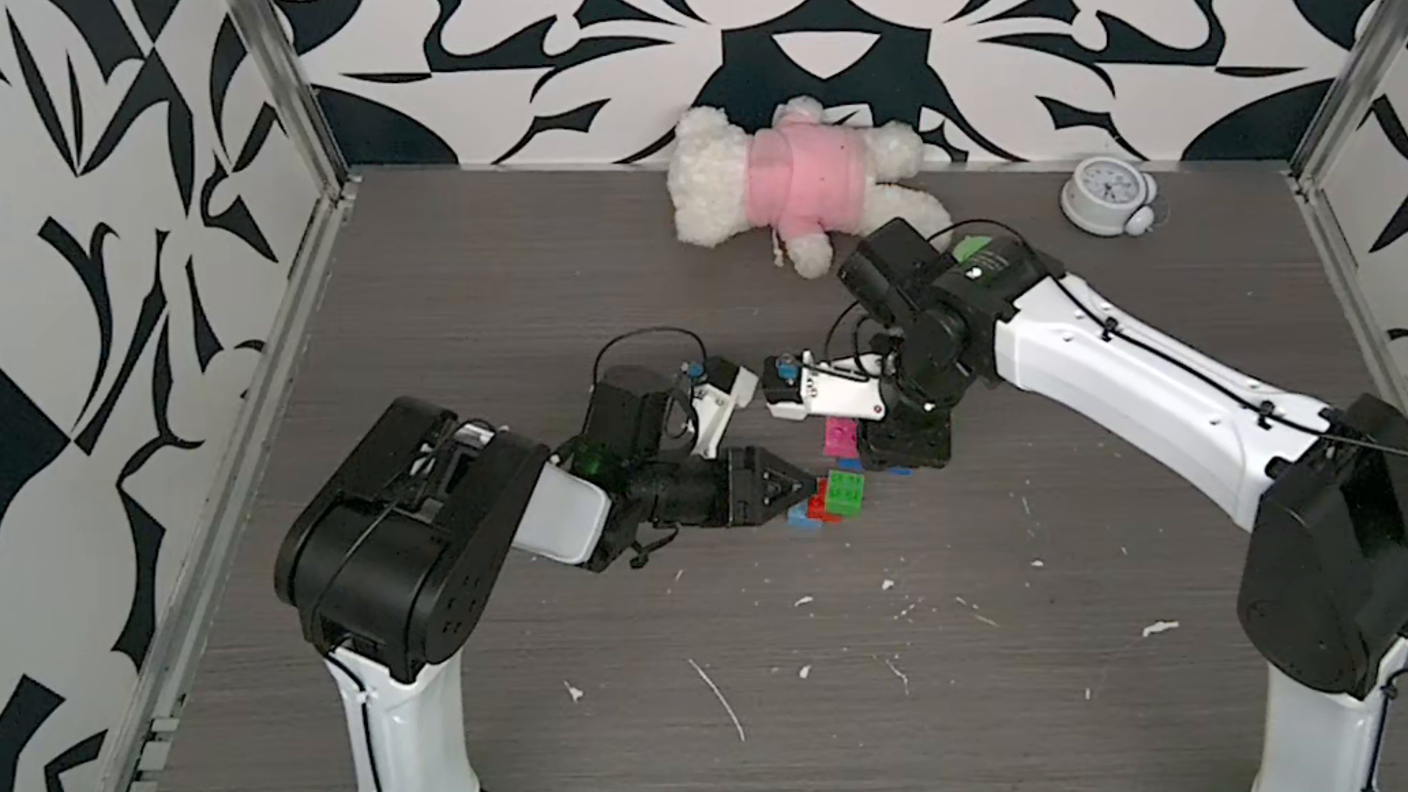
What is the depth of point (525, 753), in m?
0.829
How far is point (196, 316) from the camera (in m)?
1.010
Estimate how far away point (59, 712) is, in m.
0.811
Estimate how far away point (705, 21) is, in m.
1.123
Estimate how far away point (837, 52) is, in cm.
115.0
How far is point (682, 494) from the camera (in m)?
0.854
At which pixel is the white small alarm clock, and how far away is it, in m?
(1111, 196), 1.160 m
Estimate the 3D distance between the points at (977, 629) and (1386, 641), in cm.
41.6
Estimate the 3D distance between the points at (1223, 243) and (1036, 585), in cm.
51.2
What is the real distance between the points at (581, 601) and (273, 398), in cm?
42.8
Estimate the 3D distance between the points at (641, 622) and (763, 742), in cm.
14.4
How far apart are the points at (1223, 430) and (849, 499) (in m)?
0.435
